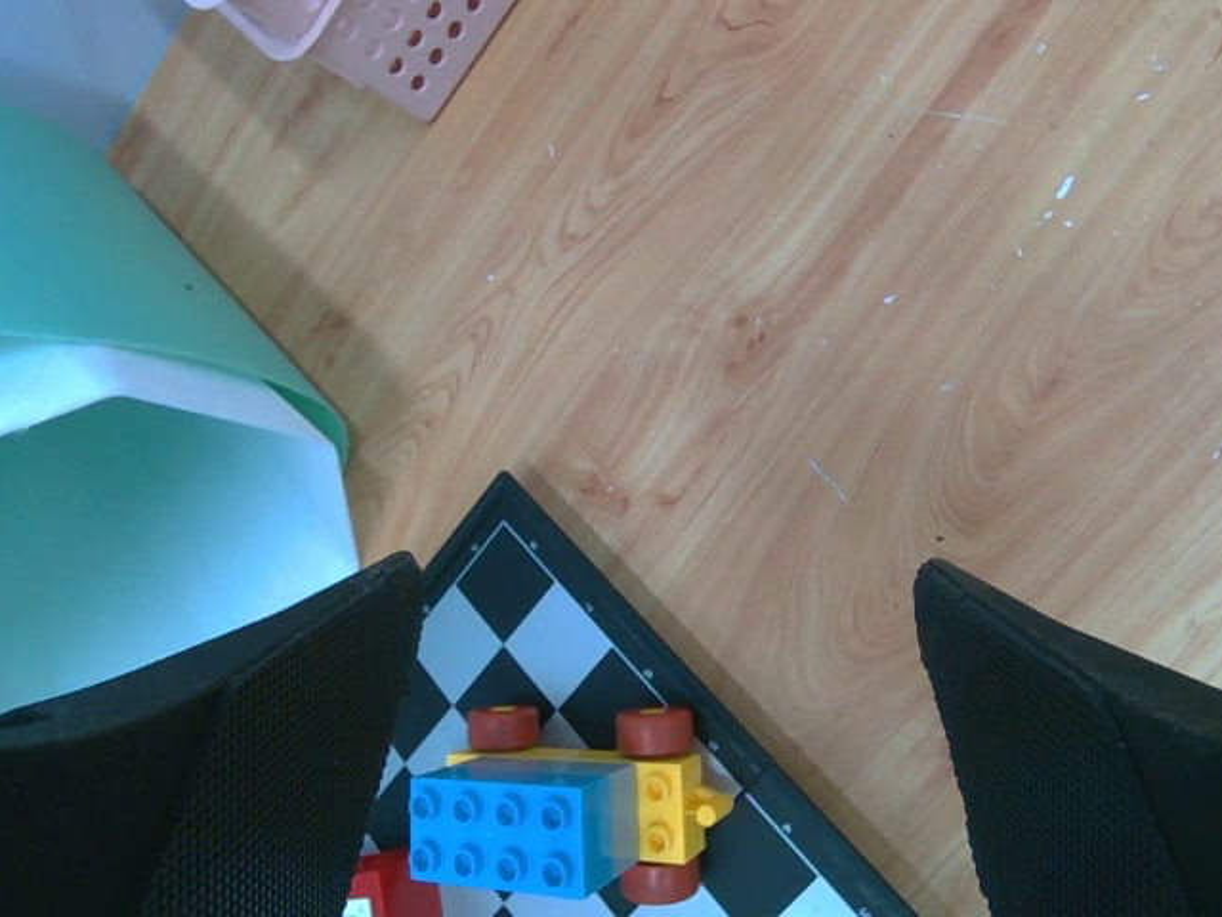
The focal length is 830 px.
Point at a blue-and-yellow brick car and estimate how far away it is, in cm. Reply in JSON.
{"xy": [581, 803], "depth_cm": 24.1}
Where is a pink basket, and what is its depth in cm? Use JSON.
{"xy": [380, 39], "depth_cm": 35.7}
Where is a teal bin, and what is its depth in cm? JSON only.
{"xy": [37, 383], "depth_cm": 25.6}
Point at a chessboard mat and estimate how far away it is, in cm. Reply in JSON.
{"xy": [556, 631], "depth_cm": 32.6}
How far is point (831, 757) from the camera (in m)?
0.299
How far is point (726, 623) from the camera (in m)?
0.320
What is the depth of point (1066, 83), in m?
0.291
